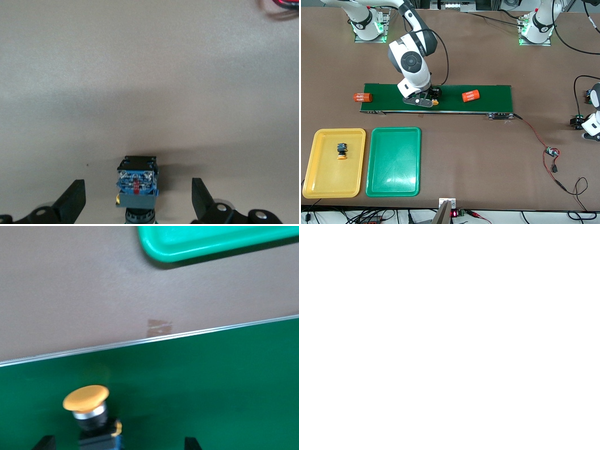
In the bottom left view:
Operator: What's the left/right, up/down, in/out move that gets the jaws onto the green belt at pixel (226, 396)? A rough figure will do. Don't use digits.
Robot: Ten centimetres right / two centimetres up / five centimetres forward.
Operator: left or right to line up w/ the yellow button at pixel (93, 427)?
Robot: Left.
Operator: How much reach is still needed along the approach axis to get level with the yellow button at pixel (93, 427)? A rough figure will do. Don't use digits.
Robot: Two centimetres.
